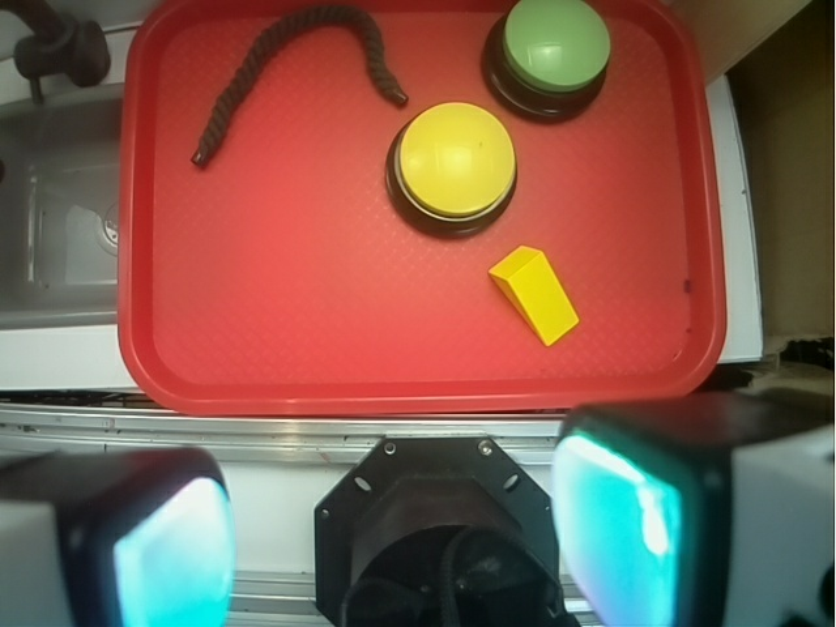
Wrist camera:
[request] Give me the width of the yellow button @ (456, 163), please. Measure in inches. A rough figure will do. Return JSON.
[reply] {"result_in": 3}
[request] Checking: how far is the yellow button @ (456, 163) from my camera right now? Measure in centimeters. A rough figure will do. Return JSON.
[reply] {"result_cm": 26}
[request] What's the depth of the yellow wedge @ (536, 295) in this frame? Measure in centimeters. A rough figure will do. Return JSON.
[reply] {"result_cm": 28}
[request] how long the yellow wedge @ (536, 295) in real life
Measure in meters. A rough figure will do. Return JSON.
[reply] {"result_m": 0.06}
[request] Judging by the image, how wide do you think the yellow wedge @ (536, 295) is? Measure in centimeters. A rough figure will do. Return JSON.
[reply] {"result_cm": 3}
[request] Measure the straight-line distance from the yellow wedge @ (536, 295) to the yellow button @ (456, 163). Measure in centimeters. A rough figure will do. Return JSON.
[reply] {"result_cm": 10}
